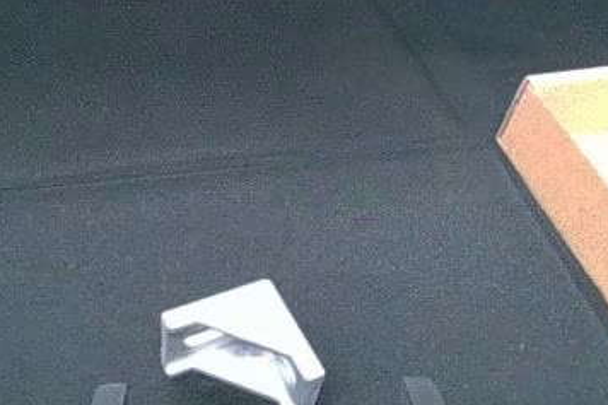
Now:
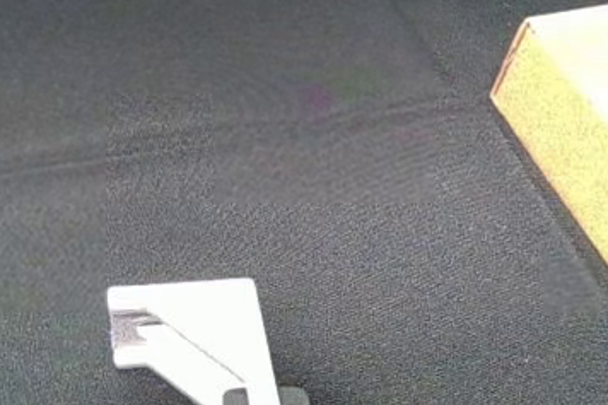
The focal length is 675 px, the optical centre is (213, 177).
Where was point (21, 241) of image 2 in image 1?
[114, 236]
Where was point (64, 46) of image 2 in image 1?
[142, 81]
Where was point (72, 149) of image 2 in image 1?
[152, 165]
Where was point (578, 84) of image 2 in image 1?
[567, 130]
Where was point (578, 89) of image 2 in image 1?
[567, 134]
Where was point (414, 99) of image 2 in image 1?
[432, 138]
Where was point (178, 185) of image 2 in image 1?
[240, 198]
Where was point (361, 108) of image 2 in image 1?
[389, 143]
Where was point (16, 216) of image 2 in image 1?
[109, 216]
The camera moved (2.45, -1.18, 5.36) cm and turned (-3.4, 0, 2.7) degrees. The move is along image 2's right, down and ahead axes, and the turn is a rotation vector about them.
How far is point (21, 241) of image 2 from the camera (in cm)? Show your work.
Match in image 1: (114, 236)
Lens distortion: small
With the camera's turn undone = (114, 236) rotated by (3.4, 0, -2.7) degrees = (116, 200)
Disparity in x = 116 − 21 = 95 px
Pixels from centre = 116 − 213 = -97 px
Depth = (focal length × move right − pixels from centre × move ahead) / disparity = (675 × 2.45 − (-97) × 5.36) / 95 = (1653.75 − (-519.92)) / 95 = 2173.67 / 95 = 22.9 cm
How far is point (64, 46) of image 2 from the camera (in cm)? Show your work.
Match in image 1: (142, 81)
Lens distortion: small
With the camera's turn undone = (142, 81) rotated by (3.4, 0, -2.7) degrees = (136, 43)
Disparity in x = 136 − 64 = 72 px
Pixels from centre = 136 − 213 = -77 px
Depth = (focal length × move right − pixels from centre × move ahead) / disparity = (675 × 2.45 − (-77) × 5.36) / 72 = (1653.75 − (-412.72)) / 72 = 2066.47 / 72 = 28.7 cm
